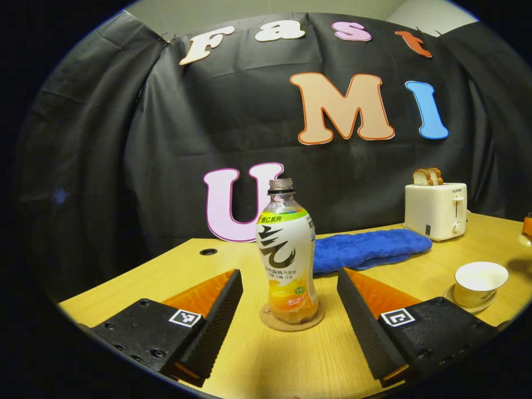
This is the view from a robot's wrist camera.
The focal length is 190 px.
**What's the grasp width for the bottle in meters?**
0.055

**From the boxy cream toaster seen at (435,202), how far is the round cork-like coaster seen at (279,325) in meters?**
0.483

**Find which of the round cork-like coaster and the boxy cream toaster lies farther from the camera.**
boxy cream toaster

